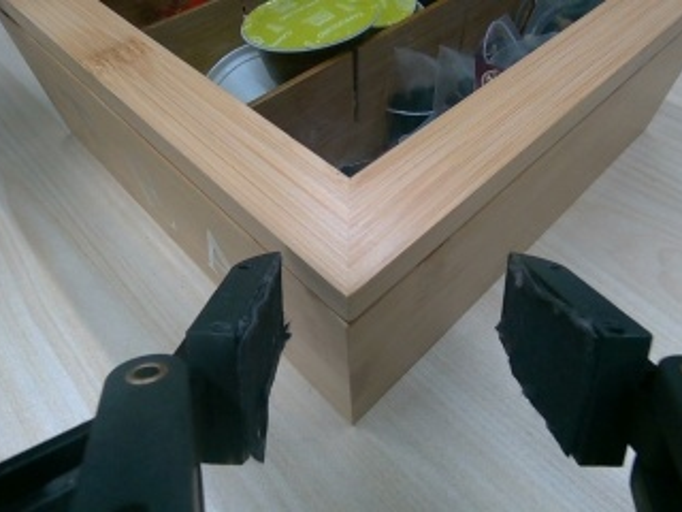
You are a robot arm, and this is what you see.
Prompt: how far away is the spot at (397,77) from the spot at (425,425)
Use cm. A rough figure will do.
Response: The distance is about 14 cm.

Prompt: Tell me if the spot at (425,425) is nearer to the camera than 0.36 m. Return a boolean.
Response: true

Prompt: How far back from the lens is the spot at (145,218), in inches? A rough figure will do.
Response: Roughly 9 in from the viewpoint.

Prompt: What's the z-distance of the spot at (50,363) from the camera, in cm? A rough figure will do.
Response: Its depth is about 18 cm.

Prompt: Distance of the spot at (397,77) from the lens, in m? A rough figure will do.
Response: It's 0.19 m away.

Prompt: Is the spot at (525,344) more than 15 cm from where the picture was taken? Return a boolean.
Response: false

